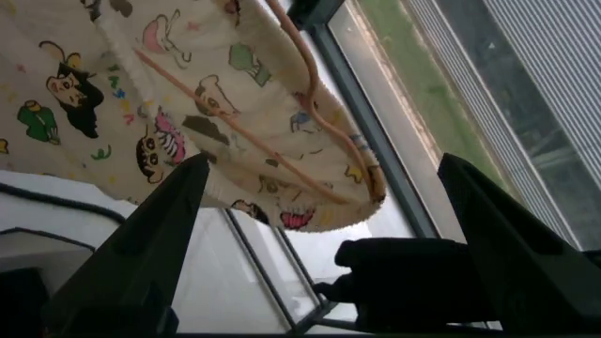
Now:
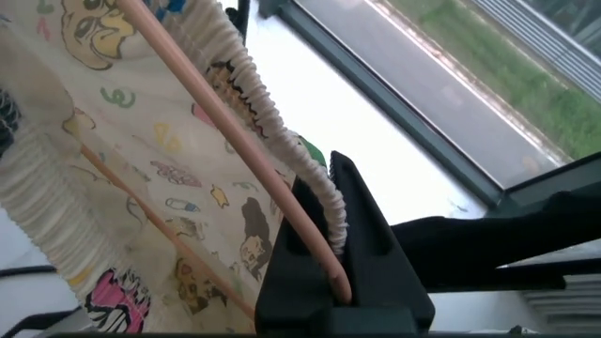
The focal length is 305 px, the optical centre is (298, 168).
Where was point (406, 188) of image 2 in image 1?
[358, 235]
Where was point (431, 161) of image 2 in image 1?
[387, 219]
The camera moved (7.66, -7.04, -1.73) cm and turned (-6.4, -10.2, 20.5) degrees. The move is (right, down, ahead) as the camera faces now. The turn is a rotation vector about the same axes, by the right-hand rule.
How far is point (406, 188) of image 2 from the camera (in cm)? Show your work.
Same point in image 1: (358, 235)
Lens distortion: small
Corrected for the turn = (358, 235) rotated by (6.4, 10.2, -20.5) degrees = (430, 167)
Parallax in x = 430 - 406 = 24 px
Pixels from centre = 430 - 298 = 132 px
Depth = (focal length * move right - pixels from centre * move ahead) / parallax = (305 * 7.66 - 132 * (-1.73)) / 24 = (2336.3 - (-228.36)) / 24 = 2564.66 / 24 = 106.9 cm
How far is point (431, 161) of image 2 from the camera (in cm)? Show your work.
Same point in image 1: (387, 219)
Lens distortion: small
Corrected for the turn = (387, 219) rotated by (6.4, 10.2, -20.5) degrees = (455, 141)
Parallax in x = 455 - 431 = 24 px
Pixels from centre = 455 - 298 = 157 px
Depth = (focal length * move right - pixels from centre * move ahead) / parallax = (305 * 7.66 - 157 * (-1.73)) / 24 = (2336.3 - (-271.61)) / 24 = 2607.91 / 24 = 108.7 cm
